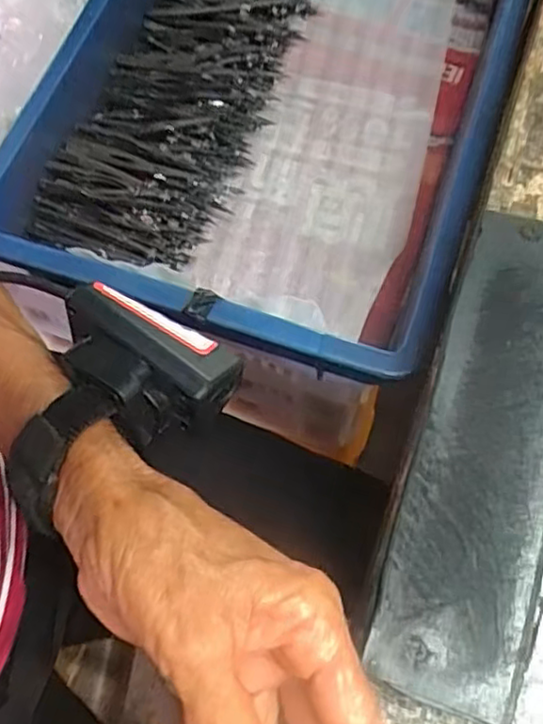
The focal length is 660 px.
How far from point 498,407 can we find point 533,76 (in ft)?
0.62

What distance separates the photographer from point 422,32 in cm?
49.0

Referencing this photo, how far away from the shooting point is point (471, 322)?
0.971 ft

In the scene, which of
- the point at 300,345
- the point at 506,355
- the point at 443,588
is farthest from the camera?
the point at 300,345

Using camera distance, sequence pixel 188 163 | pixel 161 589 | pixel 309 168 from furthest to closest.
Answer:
pixel 309 168 → pixel 188 163 → pixel 161 589

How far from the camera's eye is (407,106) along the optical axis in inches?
18.25

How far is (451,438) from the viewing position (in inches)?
11.05

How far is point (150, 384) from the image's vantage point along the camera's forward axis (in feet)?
0.76

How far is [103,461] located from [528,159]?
0.26 metres

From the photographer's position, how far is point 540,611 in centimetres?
26.8

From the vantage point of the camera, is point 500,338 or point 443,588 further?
point 500,338

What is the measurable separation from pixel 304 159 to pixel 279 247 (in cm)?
7.2

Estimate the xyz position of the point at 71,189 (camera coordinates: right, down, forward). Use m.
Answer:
(-0.131, -0.113, 0.418)

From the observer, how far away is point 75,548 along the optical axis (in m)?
0.22

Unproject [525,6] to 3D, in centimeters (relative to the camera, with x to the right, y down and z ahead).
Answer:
(17.2, -24.1, 43.5)

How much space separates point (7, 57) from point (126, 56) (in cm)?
20.4

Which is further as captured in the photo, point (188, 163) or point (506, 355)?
point (188, 163)

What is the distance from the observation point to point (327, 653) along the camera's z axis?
20.8cm

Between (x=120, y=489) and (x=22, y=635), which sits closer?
(x=120, y=489)

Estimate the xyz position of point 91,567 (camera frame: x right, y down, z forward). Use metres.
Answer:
(-0.058, 0.066, 0.215)

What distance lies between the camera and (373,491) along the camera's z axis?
1.525 feet

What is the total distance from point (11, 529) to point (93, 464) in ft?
0.50

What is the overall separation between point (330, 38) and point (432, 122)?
0.353 ft
